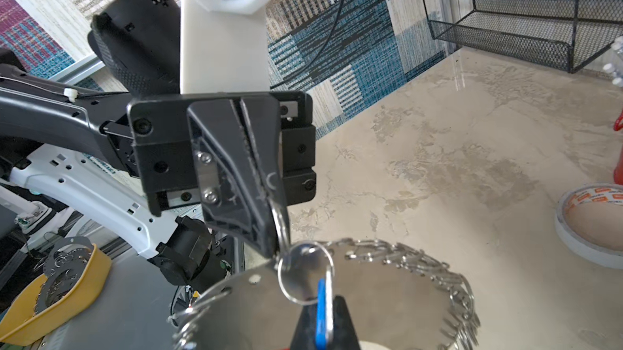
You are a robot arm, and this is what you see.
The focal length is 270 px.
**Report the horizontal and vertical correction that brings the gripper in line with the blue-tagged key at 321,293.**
0.0 centimeters right / 1.1 centimeters up

